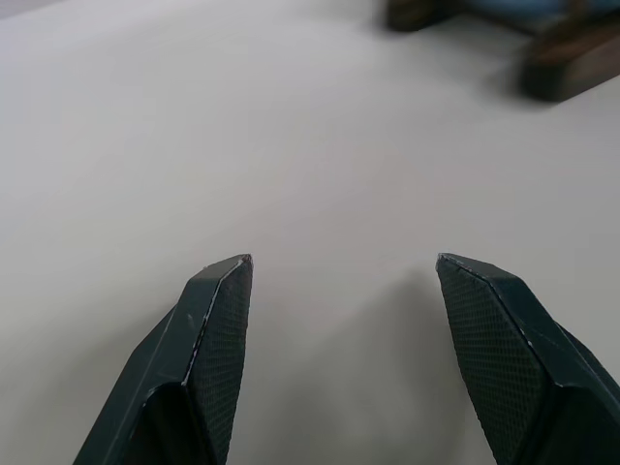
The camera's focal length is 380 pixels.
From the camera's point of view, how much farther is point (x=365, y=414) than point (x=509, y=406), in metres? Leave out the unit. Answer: 0.024
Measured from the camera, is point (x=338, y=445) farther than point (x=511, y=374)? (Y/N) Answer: Y
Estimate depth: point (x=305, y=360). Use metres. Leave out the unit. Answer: 0.101
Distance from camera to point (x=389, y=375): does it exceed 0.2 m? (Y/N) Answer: N
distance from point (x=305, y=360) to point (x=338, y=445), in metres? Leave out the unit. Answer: 0.022
